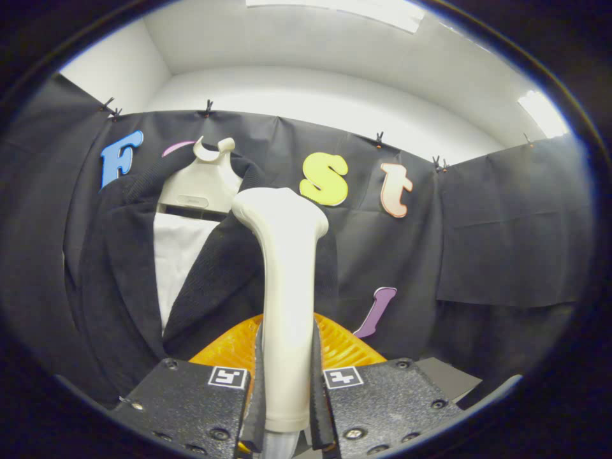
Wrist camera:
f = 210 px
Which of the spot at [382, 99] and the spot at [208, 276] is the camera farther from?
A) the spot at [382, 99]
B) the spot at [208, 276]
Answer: A) the spot at [382, 99]
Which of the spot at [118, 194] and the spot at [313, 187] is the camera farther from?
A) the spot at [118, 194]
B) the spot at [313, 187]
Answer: B) the spot at [313, 187]
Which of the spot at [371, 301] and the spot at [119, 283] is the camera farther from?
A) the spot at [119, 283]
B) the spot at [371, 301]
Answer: B) the spot at [371, 301]
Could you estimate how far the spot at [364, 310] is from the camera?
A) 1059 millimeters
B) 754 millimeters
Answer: B) 754 millimeters
